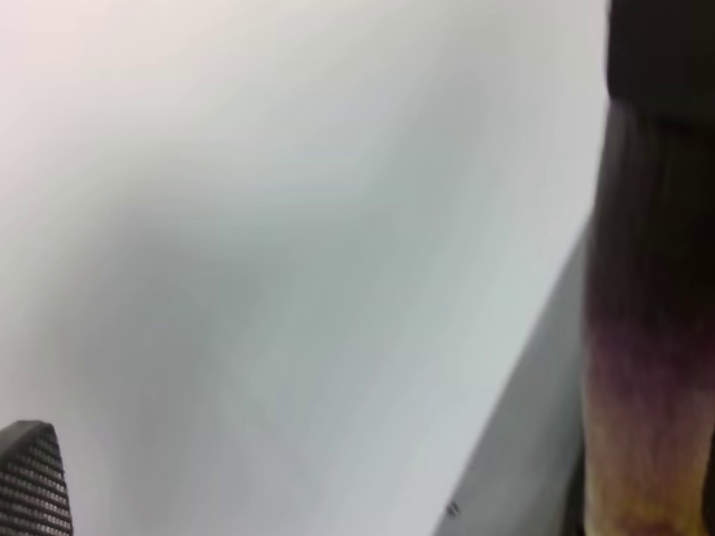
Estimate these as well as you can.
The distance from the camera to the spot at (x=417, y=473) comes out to 34.6 cm.
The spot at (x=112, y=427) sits 28.8 cm from the camera.
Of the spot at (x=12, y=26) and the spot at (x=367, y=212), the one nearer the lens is the spot at (x=12, y=26).
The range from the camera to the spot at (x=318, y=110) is 30.3 cm.
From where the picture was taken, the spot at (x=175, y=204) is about 28.4 cm away.
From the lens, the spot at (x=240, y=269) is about 29.8 cm away.
